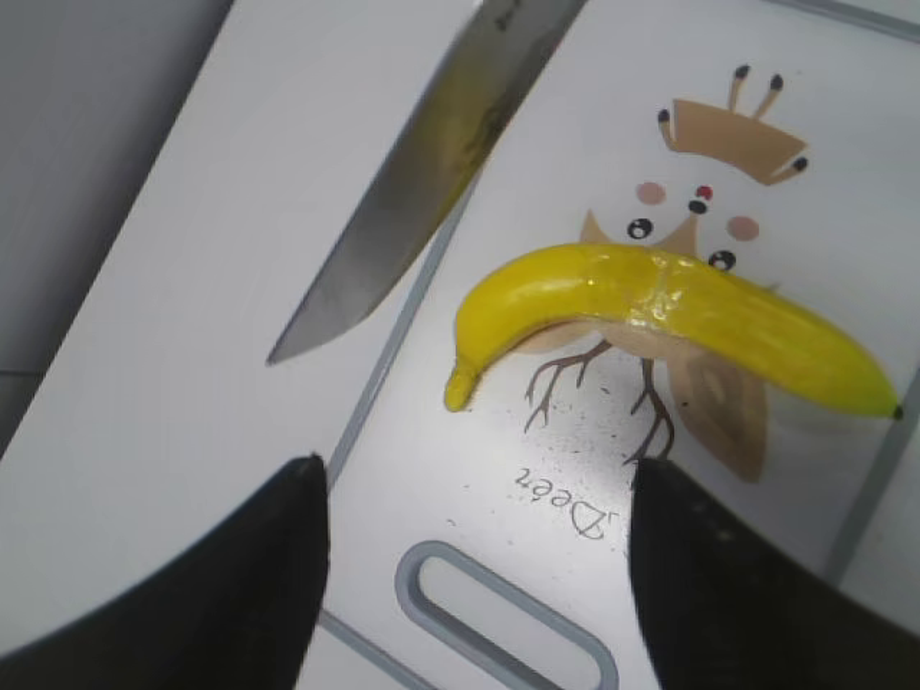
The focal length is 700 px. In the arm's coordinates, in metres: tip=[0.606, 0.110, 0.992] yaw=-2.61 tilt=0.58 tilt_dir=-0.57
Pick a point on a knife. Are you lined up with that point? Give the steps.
Knife: at (490, 68)
Where the gripper would land: (602, 467)
Error right in the picture ≈ -0.050 m
Error up in the picture ≈ 0.195 m
Picture right, in the arm's axes = (cos(yaw), sin(yaw)) = (cos(-2.61), sin(-2.61)) = (-0.862, -0.507)
Picture up, in the arm's axes = (-sin(yaw), cos(yaw)) = (0.507, -0.862)
Move = error right × picture right + error up × picture up = -0.050 × (-0.862, -0.507) + 0.195 × (0.507, -0.862) = (0.142, -0.143) m
New position = tip + move = (0.606, 0.110) + (0.142, -0.143) = (0.748, -0.033) m
Distance to move = √(0.142² + (-0.143)²) = 0.202 m
Lined up (within 0.02 m)? 0.202 ≥ 0.02, so no
